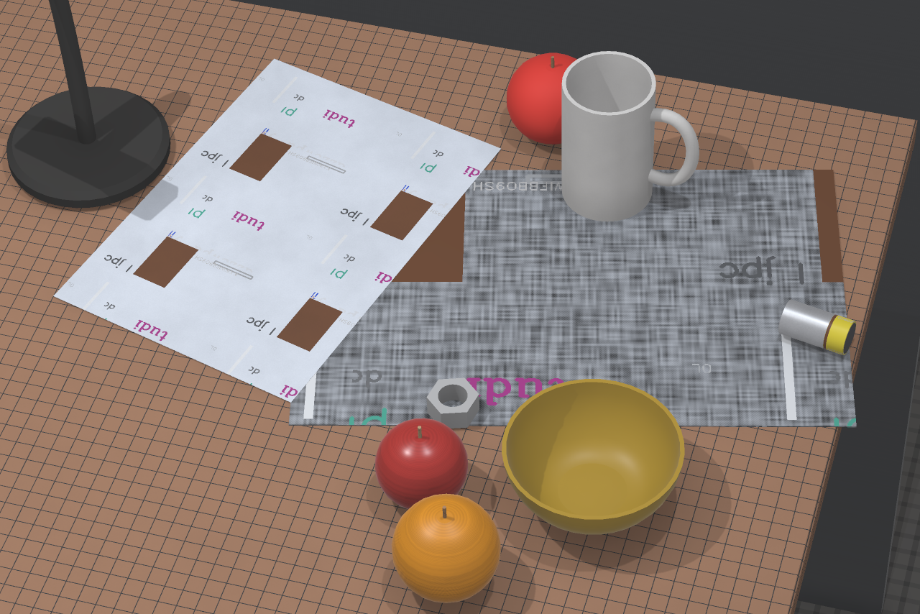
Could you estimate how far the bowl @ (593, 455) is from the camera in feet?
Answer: Approx. 6.5ft.
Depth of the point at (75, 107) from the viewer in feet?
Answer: Approx. 7.1ft.
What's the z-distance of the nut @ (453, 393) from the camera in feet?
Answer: Approx. 6.6ft.
